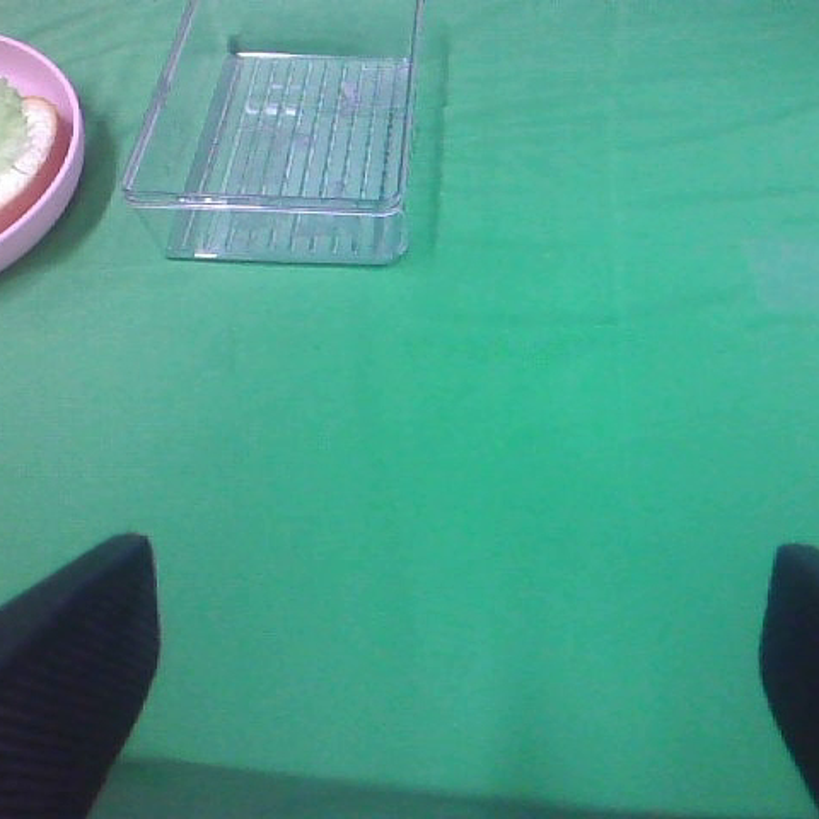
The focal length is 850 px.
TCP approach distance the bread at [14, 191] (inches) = 13
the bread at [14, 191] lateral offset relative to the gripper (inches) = left: 9
